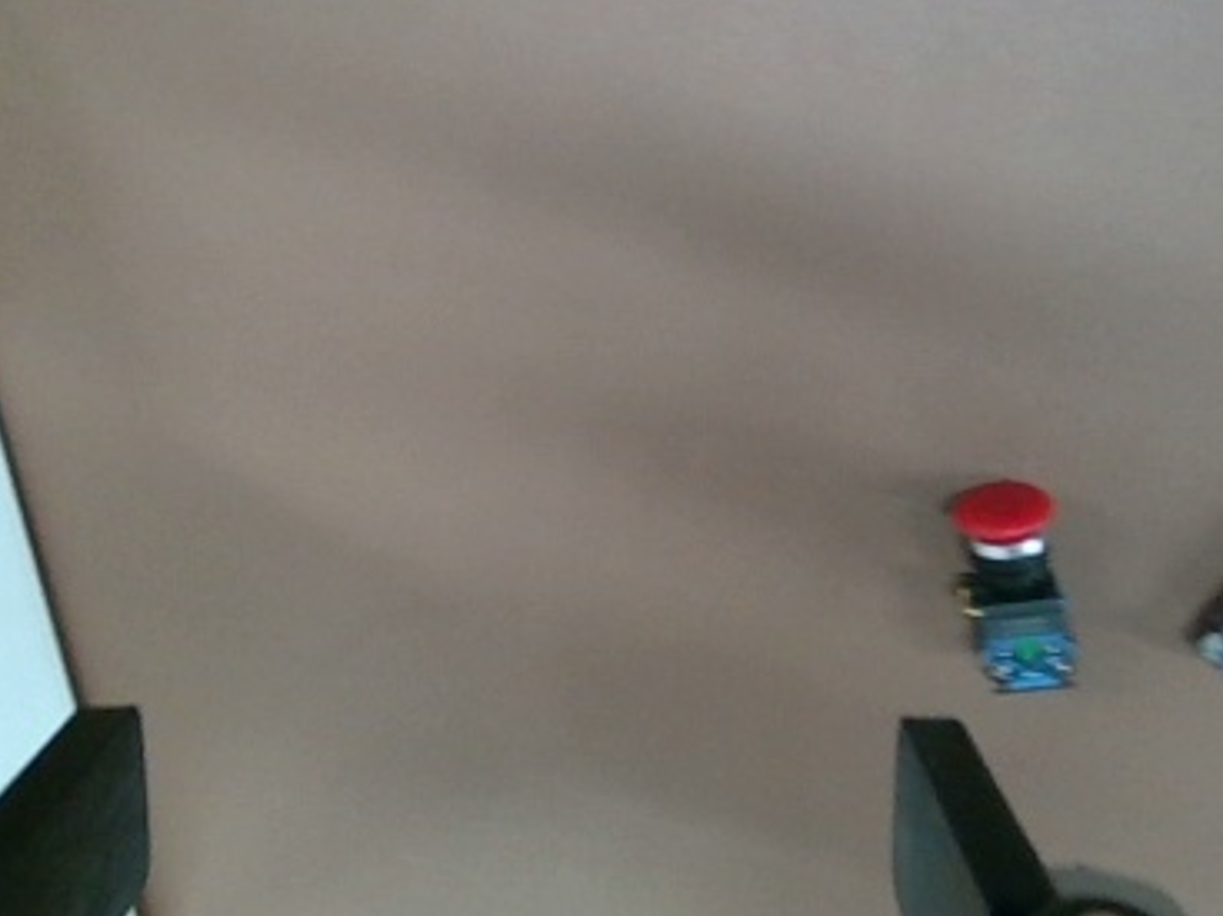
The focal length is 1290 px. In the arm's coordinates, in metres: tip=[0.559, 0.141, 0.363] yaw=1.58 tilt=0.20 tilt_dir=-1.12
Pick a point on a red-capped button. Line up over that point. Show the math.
Red-capped button: pixel (998, 511)
Going straight down, the gripper lands at: (746, 248)
Gap right in the picture ≈ 0.100 m
Gap up in the picture ≈ -0.099 m
Picture right, in the arm's axes = (cos(yaw), sin(yaw)) = (cos(1.58), sin(1.58)) = (-0.009, 1.000)
Picture up, in the arm's axes = (-sin(yaw), cos(yaw)) = (-1.000, -0.009)
Move = gap right × picture right + gap up × picture up = 0.100 × (-0.009, 1.000) + (-0.099) × (-1.000, -0.009) = (0.098, 0.101) m
Goal = tip + move = (0.559, 0.141) + (0.098, 0.101) = (0.657, 0.242) m
Distance to move = √(0.098² + 0.101²) = 0.141 m
Already lined up (within 0.02 m)? 0.141 ≥ 0.02, so no
